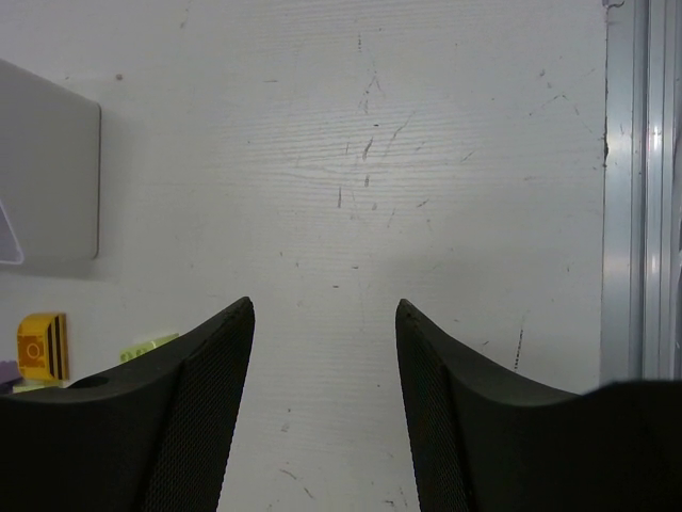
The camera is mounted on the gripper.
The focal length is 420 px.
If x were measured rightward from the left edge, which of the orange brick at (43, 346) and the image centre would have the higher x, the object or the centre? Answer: the centre
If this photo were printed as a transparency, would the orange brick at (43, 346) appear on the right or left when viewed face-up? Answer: left
